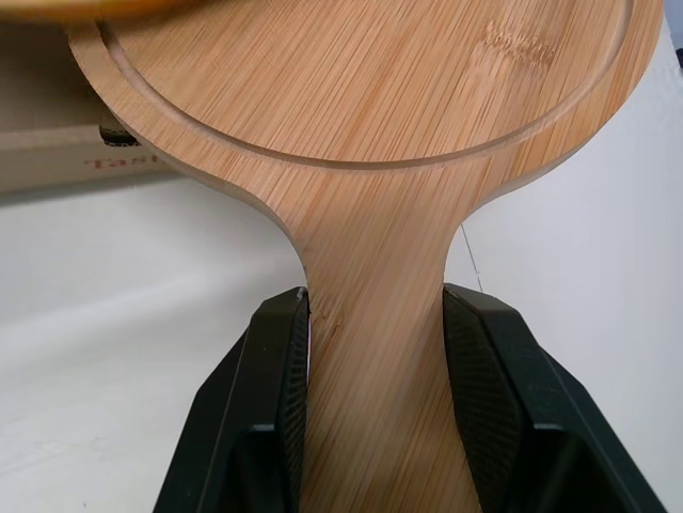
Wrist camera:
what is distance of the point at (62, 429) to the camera 148 millimetres
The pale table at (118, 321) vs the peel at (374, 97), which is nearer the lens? the peel
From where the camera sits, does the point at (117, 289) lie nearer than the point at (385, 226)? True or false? false
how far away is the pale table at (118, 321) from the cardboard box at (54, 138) 71 millimetres
